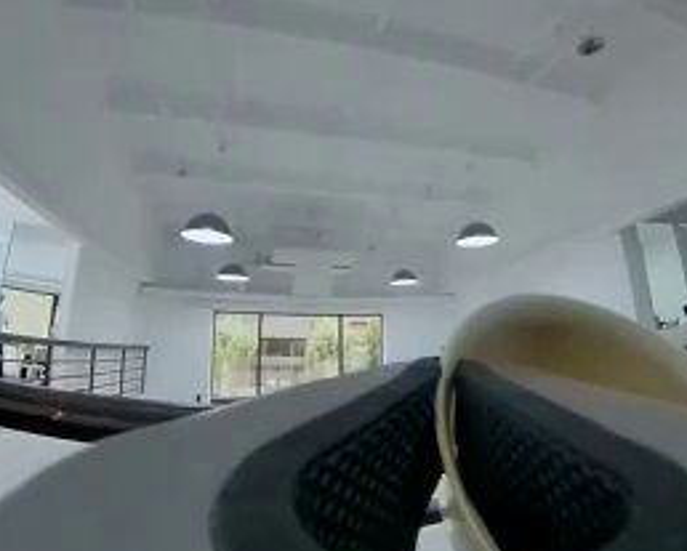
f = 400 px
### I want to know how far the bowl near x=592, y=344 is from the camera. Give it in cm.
13.6 cm, roughly.

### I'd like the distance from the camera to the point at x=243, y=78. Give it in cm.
That's 384.3 cm.

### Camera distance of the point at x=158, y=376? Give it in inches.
Around 283.3 in.

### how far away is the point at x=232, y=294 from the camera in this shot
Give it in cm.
705.0 cm or so.

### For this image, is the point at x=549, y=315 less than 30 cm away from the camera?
Yes.

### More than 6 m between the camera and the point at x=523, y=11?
No.

